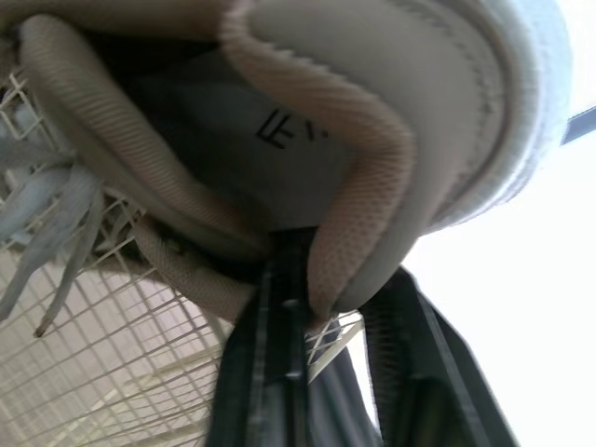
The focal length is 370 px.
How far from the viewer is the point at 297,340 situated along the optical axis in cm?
6.2

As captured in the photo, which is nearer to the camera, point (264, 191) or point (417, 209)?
point (417, 209)

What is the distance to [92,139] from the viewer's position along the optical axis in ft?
0.250

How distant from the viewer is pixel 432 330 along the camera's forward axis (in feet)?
0.213

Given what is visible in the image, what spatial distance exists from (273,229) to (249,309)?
3.4 centimetres

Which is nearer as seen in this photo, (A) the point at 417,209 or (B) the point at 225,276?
(A) the point at 417,209

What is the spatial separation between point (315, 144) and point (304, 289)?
4.2 cm

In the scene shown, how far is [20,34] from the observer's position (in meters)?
0.070

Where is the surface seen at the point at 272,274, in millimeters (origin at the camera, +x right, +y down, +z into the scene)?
(-5, 10, 74)

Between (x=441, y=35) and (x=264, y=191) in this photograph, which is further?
(x=264, y=191)

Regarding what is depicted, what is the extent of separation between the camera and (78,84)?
0.228ft

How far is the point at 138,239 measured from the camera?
94mm

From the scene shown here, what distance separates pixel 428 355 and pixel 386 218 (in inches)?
1.00

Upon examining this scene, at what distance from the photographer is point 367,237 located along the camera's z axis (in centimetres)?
6.0

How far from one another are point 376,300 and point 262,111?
0.058 meters

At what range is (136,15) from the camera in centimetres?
7.1

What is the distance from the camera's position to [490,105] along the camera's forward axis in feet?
0.223

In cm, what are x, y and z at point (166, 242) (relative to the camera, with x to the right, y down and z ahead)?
(-3.2, 0.5, 9.0)

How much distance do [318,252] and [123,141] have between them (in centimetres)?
4.7

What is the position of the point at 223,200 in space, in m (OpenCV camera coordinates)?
(-0.018, -0.006, 0.087)
